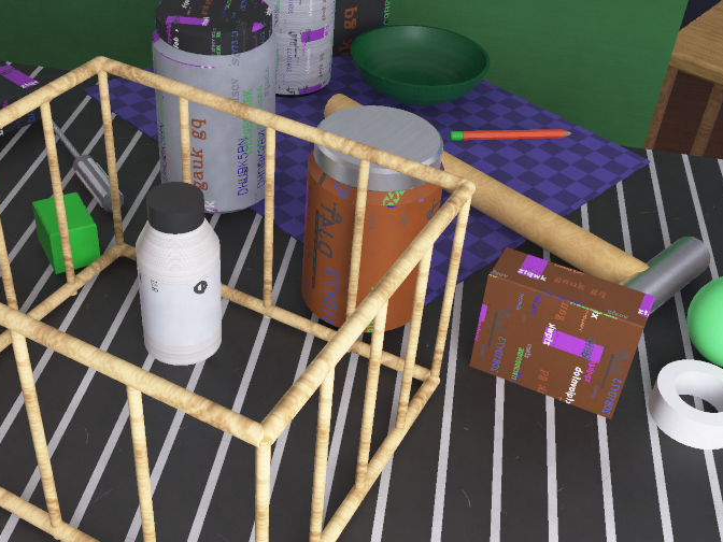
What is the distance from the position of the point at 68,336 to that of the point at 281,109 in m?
0.456

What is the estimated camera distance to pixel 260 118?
48.8 centimetres

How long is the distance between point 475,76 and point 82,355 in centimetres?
54.2

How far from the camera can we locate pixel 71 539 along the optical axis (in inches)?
17.02

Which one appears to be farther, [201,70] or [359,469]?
[201,70]

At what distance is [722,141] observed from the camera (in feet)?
7.579

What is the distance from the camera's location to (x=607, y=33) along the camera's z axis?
3.478 ft

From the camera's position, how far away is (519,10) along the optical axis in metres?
1.057

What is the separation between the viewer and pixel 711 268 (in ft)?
2.130

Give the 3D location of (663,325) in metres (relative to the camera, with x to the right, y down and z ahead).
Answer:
(0.192, 0.035, 0.598)

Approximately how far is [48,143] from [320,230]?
156mm

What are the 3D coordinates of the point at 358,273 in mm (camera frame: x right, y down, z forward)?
(-2, 1, 521)

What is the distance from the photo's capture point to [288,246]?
0.631m

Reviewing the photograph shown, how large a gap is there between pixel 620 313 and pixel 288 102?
0.387 m

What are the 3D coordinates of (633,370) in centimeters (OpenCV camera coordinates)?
(16.3, 6.0, 56.3)

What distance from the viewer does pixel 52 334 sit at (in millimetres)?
347

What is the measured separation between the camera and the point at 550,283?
1.665 feet

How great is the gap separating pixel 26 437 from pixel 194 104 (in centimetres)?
23.0

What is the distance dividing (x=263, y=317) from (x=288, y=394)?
24.3 centimetres
